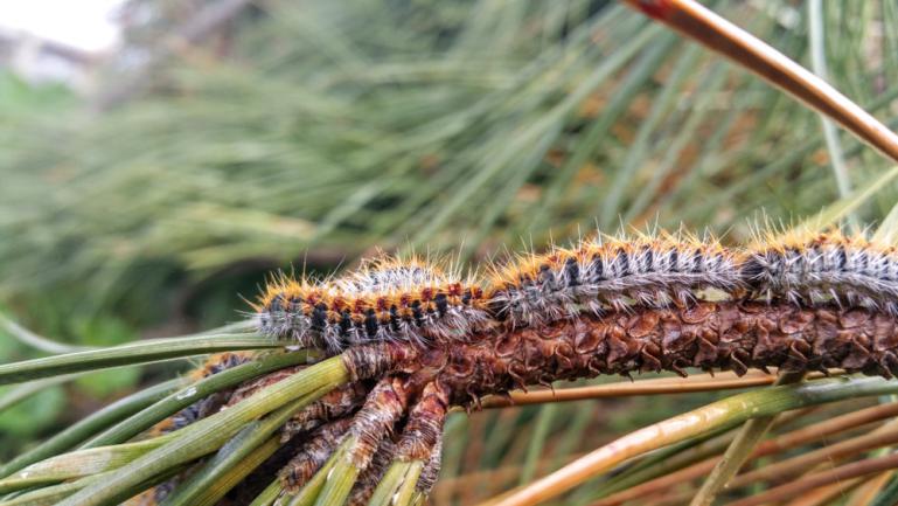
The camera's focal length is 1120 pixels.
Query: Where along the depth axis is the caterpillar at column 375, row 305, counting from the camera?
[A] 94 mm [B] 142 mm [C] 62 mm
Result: [B]
